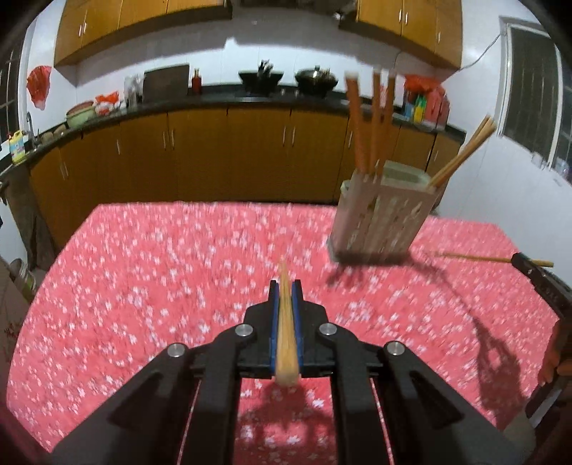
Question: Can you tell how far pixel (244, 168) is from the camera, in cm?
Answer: 135.0 cm

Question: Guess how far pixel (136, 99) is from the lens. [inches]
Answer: 49.4 in

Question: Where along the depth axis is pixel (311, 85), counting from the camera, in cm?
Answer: 124.0 cm

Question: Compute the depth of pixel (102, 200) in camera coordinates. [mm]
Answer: 1286 mm

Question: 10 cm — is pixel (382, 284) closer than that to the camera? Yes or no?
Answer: no

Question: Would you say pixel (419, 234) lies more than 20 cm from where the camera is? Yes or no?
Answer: yes

